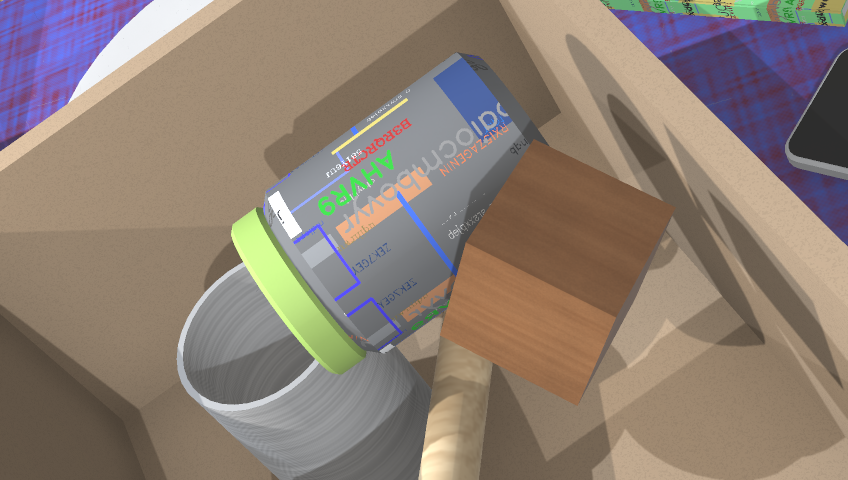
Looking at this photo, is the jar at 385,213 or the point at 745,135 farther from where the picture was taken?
point at 745,135
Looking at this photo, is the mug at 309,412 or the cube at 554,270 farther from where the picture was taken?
mug
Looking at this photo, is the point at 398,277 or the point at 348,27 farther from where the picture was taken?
point at 348,27
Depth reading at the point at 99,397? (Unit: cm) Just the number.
75.8
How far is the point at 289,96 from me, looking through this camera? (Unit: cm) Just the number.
69.4
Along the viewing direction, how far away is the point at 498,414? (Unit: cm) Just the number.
67.7
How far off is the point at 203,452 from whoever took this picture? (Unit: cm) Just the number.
73.9
